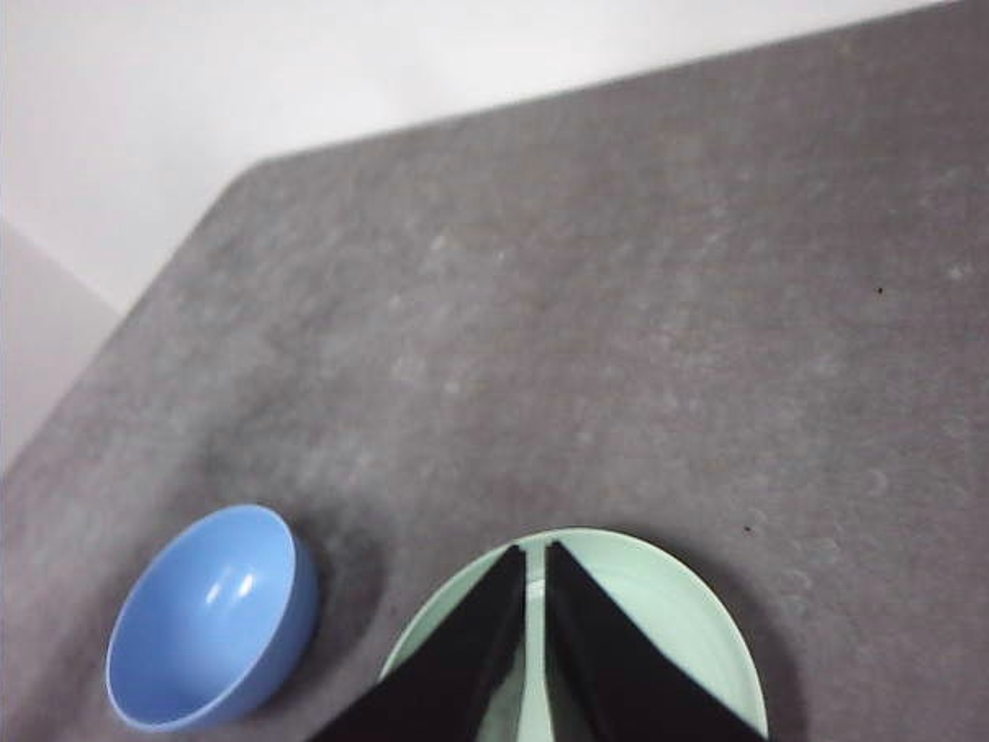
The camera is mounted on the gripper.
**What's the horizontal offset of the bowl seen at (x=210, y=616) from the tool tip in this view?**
For the bowl seen at (x=210, y=616): 0.211 meters to the left.

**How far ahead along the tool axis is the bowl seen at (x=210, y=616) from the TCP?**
It's 0.297 meters.

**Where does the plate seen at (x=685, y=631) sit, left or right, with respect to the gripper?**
Right!

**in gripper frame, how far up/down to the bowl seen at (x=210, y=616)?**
For the arm to point straight at the bowl seen at (x=210, y=616), its up/down shift in the gripper's own frame is 0.242 meters down.

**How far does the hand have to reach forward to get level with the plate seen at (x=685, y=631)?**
That'd be 0.180 meters.

